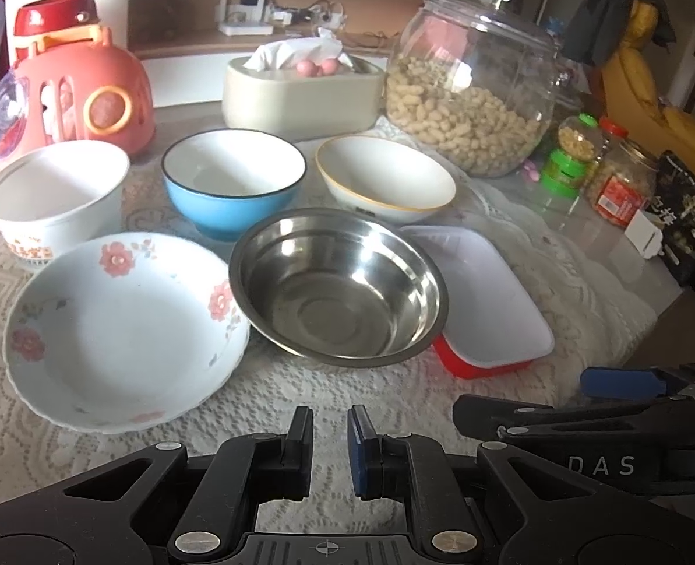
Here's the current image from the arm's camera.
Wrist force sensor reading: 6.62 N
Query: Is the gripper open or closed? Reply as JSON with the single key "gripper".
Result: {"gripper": "open"}
Query: Camera distance of the spot at <343, 460>? Report lengths in m. Just the number.
Result: 0.281
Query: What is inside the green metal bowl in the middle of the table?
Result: The metal bowl is silver, not green, and it is empty.
Query: For my depth test, please say which of the yellow-rimmed white bowl seen at <384, 176> and the steel bowl seen at <335, 298> is the farther object.
Result: yellow-rimmed white bowl
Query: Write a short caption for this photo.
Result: Gripper facing assorted bowls on a lace tablecloth
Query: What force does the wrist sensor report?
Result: 6.62 N
